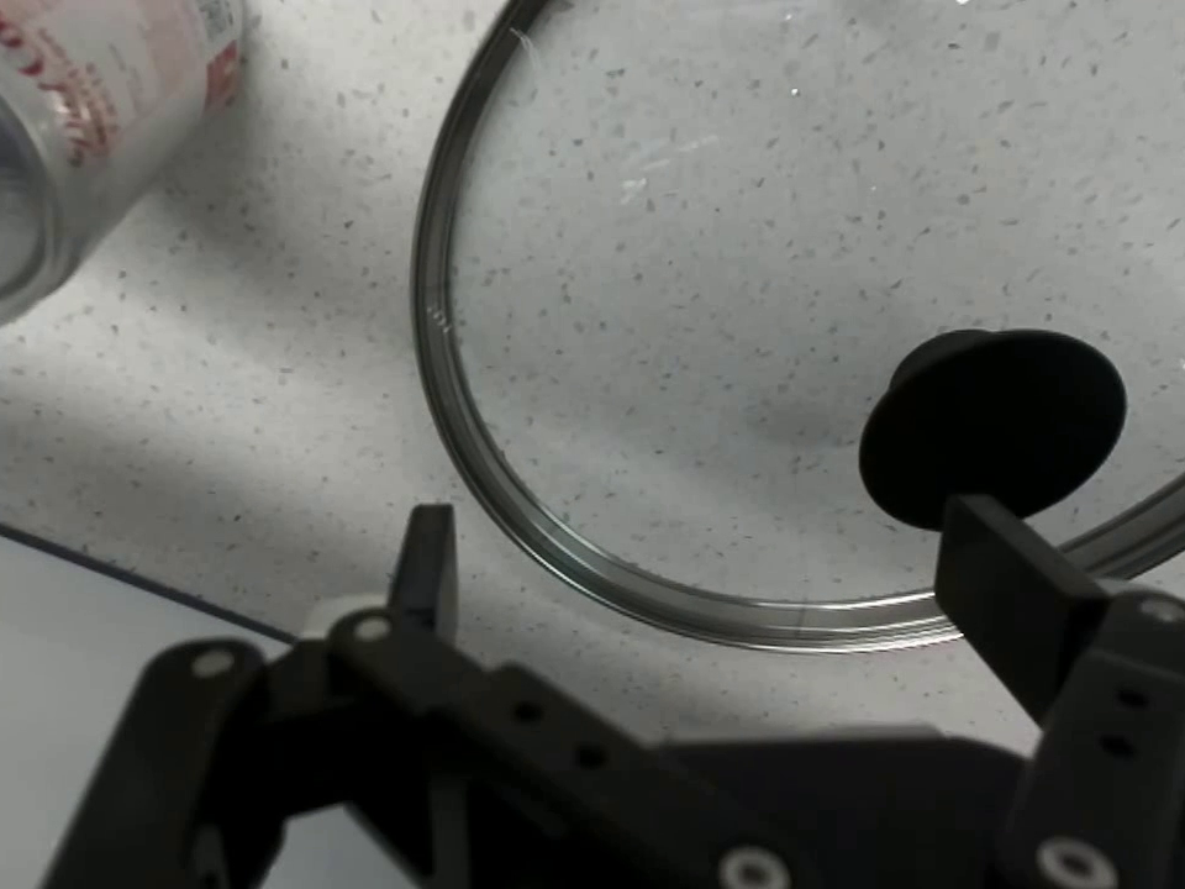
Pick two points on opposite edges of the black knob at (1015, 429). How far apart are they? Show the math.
Actual size ≈ 5.7 cm
Opposite edges: (864, 429), (1121, 429)
Size in pixels = 1121 − 864 = 257 px
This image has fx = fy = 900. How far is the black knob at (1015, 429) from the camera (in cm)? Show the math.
Depth = focal length × actual size ÷ size in pixels = 900 × 5.7 ÷ 257 = 20.0 cm
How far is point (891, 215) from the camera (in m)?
0.244
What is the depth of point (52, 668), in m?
0.297
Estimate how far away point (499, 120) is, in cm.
22.9
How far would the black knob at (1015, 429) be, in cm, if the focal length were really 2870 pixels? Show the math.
Depth = focal length × actual size ÷ size in pixels = 2870 × 5.7 ÷ 257 = 63.7 cm
